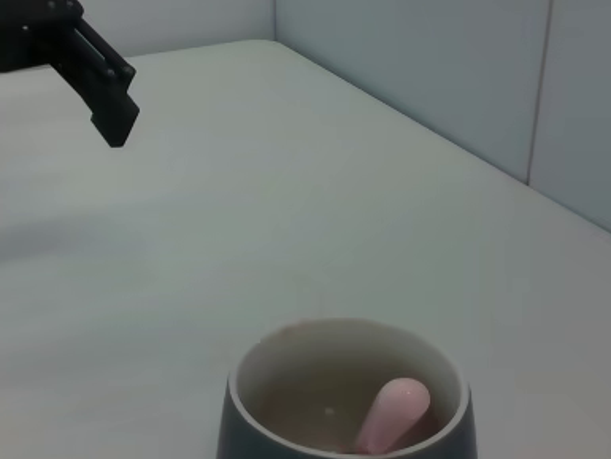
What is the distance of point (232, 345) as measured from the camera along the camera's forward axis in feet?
1.601

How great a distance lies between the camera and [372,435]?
288 millimetres

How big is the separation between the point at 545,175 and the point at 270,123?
0.226m

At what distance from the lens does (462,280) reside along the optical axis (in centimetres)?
54.6

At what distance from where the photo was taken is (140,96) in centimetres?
80.8

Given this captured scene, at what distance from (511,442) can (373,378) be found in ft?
0.341

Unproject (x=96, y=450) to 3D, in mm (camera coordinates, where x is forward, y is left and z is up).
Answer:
(417, 91, -96)

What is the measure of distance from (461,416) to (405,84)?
1.582 ft

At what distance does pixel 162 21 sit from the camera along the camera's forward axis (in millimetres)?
908

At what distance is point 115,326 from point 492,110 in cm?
31.2

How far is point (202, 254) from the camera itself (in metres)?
0.569

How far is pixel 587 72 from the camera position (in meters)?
0.574

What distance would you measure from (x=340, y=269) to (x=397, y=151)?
0.584 feet

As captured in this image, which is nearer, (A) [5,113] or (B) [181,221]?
(B) [181,221]

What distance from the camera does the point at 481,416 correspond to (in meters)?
0.441

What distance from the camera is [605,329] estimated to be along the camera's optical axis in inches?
19.90

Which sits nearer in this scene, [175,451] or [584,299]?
[175,451]

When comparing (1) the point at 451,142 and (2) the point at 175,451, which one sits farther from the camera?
(1) the point at 451,142

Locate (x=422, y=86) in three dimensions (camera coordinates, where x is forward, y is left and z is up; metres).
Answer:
(0.739, -0.090, 0.110)

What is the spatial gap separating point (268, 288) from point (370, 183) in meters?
0.152

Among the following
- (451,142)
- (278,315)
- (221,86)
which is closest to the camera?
(278,315)

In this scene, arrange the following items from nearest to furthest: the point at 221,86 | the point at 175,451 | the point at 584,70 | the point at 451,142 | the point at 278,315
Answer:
the point at 175,451, the point at 278,315, the point at 584,70, the point at 451,142, the point at 221,86

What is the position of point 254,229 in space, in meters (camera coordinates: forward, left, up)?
(0.598, 0.032, 0.000)
